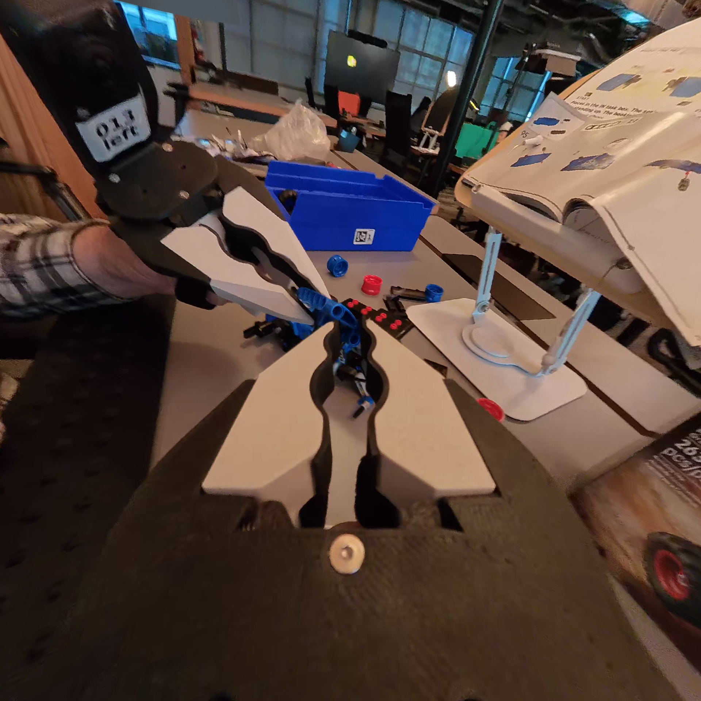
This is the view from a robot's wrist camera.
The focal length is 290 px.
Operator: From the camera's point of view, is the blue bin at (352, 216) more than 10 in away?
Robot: yes
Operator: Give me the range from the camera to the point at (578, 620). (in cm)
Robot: Depth: 4.3 cm.
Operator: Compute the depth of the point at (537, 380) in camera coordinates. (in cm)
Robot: Its depth is about 38.0 cm.
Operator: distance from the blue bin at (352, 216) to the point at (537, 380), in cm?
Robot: Around 39.6 cm, point to point.
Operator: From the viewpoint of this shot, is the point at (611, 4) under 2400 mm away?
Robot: no
